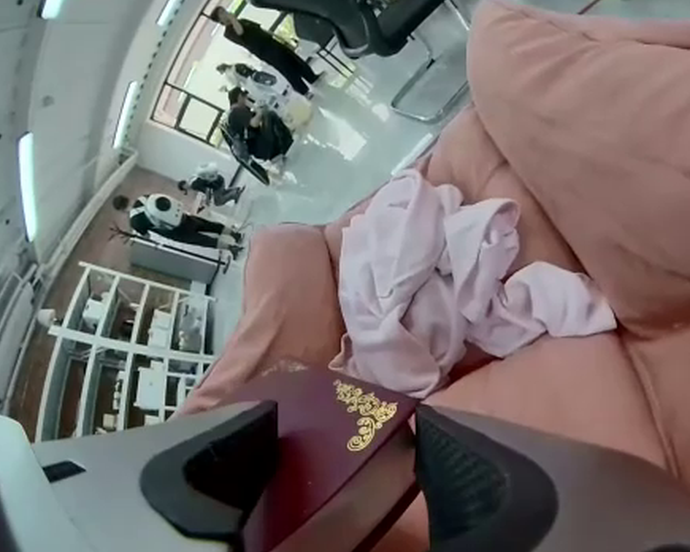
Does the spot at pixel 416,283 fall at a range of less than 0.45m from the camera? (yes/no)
Yes.
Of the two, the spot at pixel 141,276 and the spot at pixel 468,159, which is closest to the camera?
The spot at pixel 468,159.
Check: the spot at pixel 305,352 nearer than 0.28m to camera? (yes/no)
No.
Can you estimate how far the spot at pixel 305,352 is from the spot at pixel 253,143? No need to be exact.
2.9m.
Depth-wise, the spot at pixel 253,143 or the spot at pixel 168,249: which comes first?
The spot at pixel 253,143.
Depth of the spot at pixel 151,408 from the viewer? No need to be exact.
2.0m.
